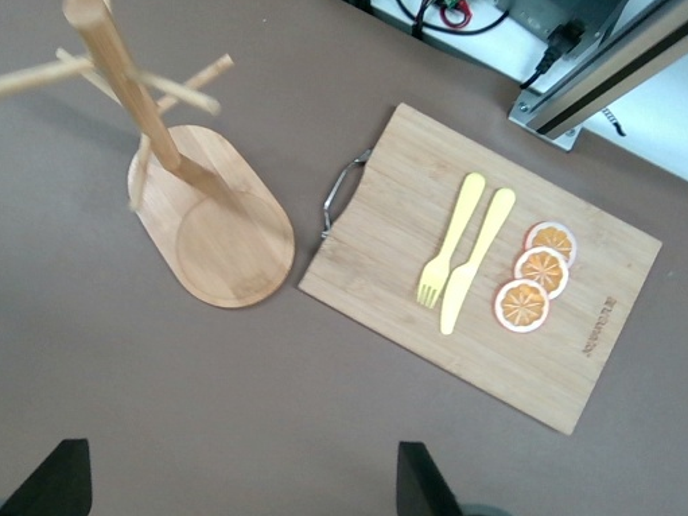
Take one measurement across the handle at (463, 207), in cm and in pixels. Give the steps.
Physical size ≈ 9.7 cm
Endpoints: (443, 255), (478, 174)
Apparent size = √((478 − 443)² + (255 − 174)²) = 88 px
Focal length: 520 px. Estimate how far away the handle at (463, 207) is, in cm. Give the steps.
Distance = focal length × physical size ÷ apparent size = 520 × 9.7 ÷ 88 = 57.3 cm
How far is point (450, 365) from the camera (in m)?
0.55
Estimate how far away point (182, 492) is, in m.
0.55
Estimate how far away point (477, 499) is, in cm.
55.3
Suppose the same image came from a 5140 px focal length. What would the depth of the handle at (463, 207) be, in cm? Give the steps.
Distance = focal length × physical size ÷ apparent size = 5140 × 9.7 ÷ 88 = 566.6 cm
